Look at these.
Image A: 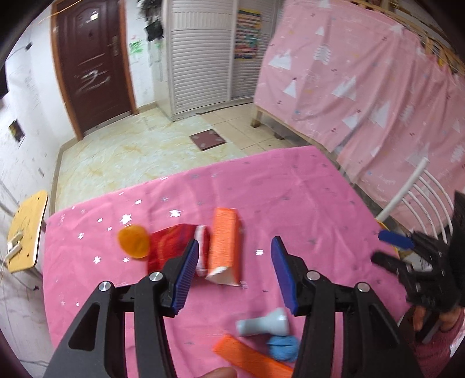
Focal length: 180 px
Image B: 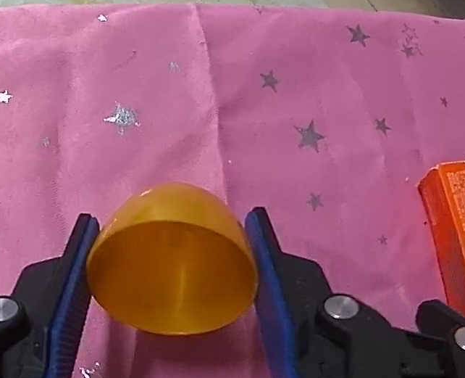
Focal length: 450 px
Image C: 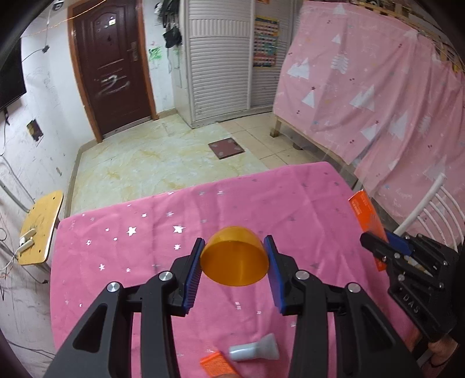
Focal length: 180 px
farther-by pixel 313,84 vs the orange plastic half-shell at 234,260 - 100.7 cm
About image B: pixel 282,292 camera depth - 8.8 cm
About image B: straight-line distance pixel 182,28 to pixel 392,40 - 11.4 cm
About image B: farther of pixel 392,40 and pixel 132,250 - pixel 392,40
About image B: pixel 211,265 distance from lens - 10.3 cm
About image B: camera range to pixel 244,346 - 14.3 cm
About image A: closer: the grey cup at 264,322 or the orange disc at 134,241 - the grey cup
